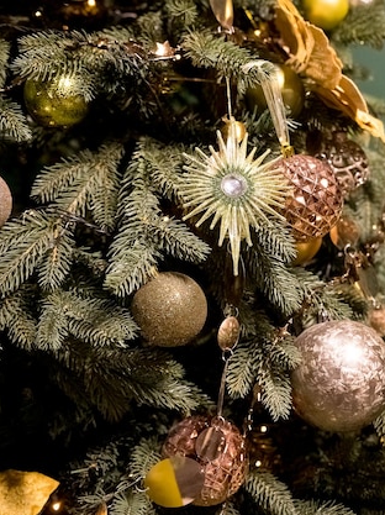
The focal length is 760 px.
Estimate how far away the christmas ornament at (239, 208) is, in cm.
71.6
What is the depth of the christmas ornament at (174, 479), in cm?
73.4
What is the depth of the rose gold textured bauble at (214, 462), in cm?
78.4
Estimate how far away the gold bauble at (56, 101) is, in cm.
78.0
